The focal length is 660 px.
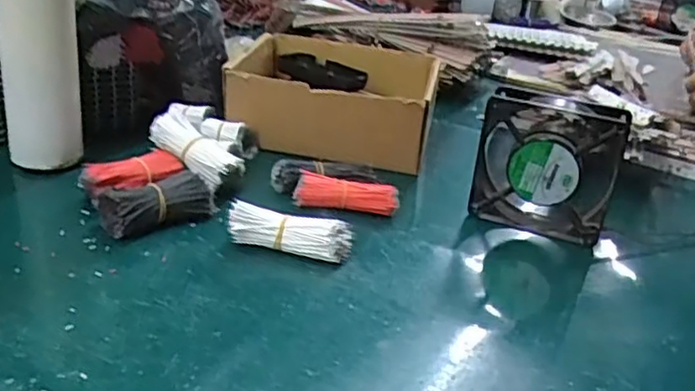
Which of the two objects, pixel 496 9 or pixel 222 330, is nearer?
pixel 222 330

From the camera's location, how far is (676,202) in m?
0.685

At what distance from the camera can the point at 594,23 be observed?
60.86 inches

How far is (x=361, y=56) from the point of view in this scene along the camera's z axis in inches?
33.72

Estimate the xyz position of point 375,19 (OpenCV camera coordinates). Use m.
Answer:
(0.046, -0.287, 1.071)

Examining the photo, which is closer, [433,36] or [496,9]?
[433,36]

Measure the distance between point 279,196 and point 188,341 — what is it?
0.752 feet

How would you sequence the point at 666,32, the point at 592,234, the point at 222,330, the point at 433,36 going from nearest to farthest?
the point at 222,330 < the point at 592,234 < the point at 433,36 < the point at 666,32

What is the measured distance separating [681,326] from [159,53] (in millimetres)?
586

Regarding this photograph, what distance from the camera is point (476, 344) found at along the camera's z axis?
0.450 meters

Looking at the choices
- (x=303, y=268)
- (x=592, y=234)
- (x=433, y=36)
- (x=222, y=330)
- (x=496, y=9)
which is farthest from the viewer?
(x=496, y=9)

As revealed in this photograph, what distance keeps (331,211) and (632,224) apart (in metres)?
0.286

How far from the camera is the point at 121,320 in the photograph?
0.444 meters

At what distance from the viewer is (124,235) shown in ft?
1.756

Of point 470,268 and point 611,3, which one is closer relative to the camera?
point 470,268

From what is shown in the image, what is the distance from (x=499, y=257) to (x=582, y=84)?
0.573 metres

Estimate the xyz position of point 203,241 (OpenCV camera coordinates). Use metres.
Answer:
(-0.121, 0.038, 0.550)

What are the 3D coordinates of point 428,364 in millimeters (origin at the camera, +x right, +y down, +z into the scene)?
(53, 110, 429)

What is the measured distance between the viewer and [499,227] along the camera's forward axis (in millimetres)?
612

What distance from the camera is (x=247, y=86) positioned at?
714mm

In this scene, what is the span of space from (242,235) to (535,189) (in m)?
0.260

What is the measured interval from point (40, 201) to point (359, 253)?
295 millimetres

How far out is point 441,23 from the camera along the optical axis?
100.7 cm
